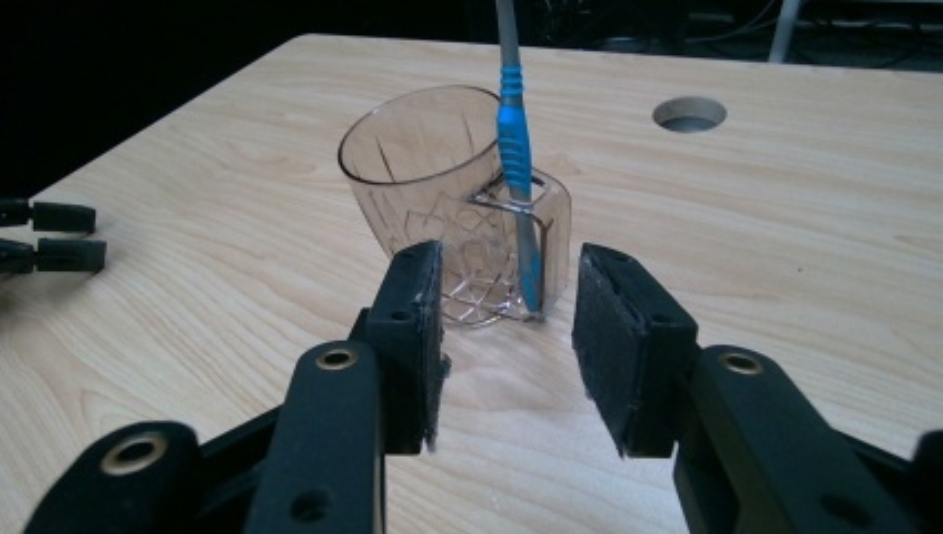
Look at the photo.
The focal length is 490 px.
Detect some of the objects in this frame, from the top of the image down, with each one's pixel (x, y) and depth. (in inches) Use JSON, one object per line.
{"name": "blue toothbrush", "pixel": [512, 134], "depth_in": 7.0}
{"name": "clear brown plastic cup", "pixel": [423, 165], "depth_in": 10.5}

